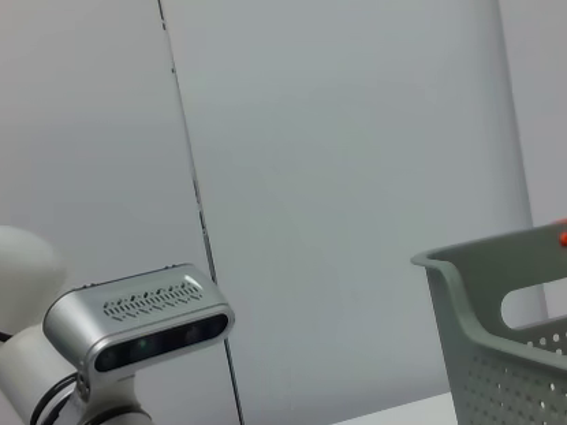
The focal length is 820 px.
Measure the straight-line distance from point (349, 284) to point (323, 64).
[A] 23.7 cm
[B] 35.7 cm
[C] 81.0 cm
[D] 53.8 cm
A
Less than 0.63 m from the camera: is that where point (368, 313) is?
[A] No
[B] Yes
A
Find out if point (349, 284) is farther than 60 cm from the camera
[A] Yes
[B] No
A
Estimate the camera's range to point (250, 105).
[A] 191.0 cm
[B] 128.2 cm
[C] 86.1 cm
C
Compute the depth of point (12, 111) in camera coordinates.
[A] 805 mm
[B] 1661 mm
A
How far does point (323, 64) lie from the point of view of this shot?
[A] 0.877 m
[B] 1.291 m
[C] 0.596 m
A
